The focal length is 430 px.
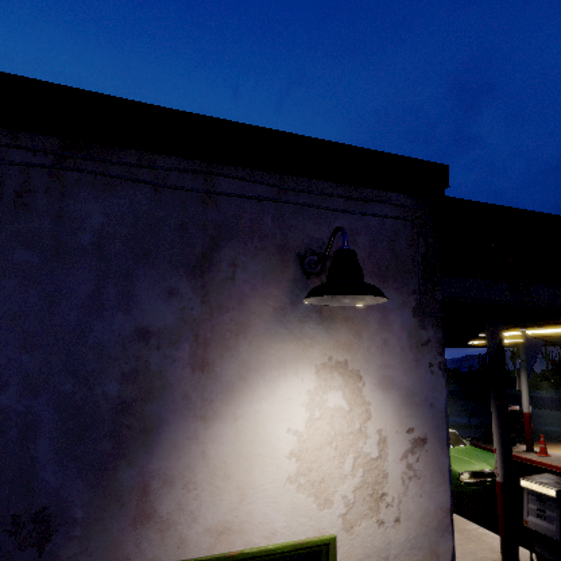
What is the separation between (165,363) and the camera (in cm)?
249

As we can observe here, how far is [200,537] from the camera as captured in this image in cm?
239

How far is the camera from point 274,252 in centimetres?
278

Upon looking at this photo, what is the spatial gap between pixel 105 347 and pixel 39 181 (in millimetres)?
955

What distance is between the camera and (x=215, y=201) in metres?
2.73

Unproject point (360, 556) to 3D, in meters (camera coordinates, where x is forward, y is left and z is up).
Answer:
(2.62, -0.50, -1.70)

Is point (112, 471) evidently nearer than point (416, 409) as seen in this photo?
Yes

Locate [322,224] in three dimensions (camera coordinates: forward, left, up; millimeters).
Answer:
(2913, -298, 379)

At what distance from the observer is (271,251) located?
9.11ft

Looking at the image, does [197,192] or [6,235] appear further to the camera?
[197,192]

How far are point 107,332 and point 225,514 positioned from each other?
1.20 metres

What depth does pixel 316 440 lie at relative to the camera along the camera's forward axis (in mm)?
2657

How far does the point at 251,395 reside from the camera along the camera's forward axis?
259cm

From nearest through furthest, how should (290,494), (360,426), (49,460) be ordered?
(49,460) → (290,494) → (360,426)

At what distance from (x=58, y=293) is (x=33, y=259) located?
213mm

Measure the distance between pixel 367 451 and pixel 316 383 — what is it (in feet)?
1.84

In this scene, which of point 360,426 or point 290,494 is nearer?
point 290,494

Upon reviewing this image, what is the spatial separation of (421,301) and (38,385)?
236 centimetres

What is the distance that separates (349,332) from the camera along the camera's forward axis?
9.32 ft

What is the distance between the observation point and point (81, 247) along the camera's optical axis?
8.12ft

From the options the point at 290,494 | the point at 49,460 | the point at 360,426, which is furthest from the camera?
the point at 360,426

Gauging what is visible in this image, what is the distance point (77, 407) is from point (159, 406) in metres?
0.40

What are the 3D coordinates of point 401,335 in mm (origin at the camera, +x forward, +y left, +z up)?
(2948, -853, -383)
